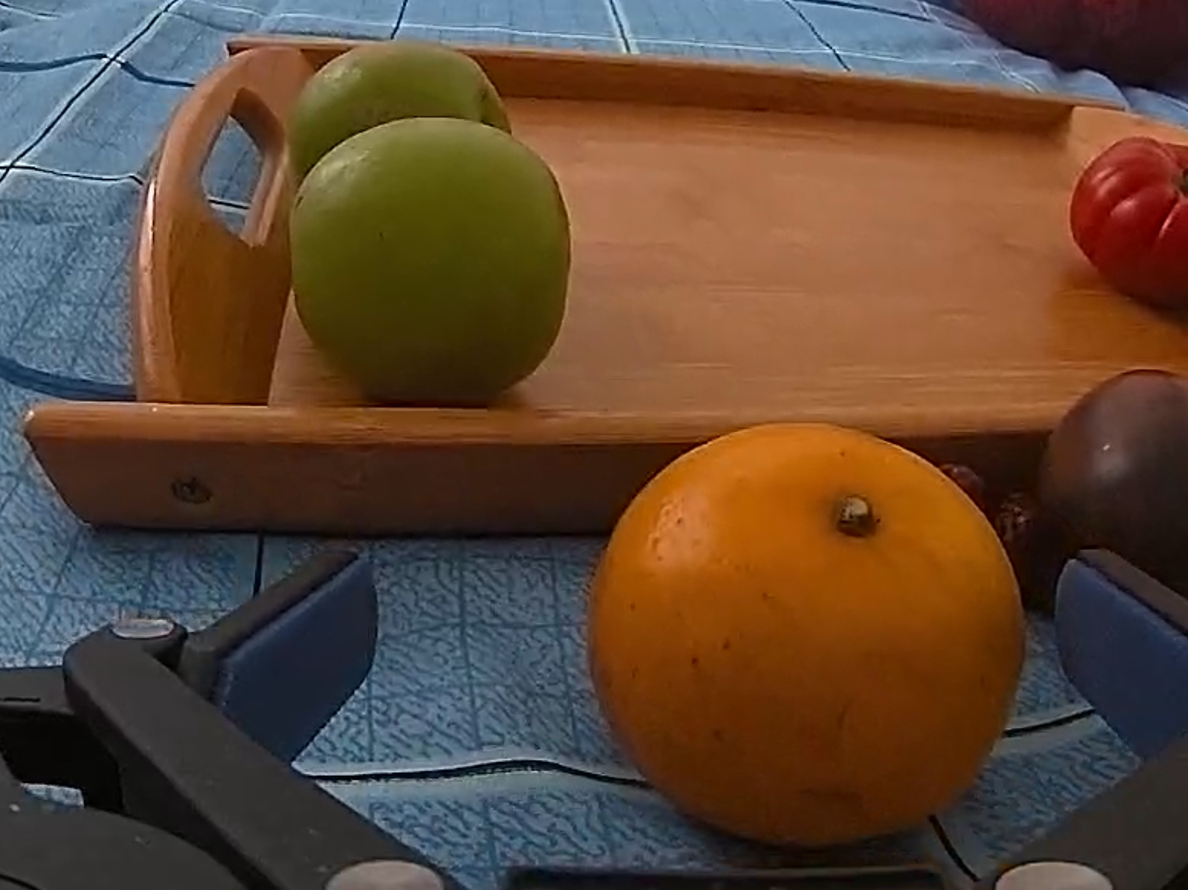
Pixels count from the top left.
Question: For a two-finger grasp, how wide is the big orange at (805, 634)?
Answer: 2.5 inches

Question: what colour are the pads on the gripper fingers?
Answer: dark blue

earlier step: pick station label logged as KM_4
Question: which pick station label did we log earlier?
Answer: The logged pick station label was KM_4.

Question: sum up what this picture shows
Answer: A gripper with open jaws is around an orange fruit on a blue cloth, in front of a wooden tray holding green apples and a red tomato-like item.

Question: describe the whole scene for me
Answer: A wooden tray with cutout handles sits on a blue patterned cloth, with two green apples at its left end and a ribbed red tomato-like item at its right. A round orange fruit is in front of the tray between the gripper's open jaws. A dark rounded object is at the right edge, and part of something dark red shows in the top right corner.

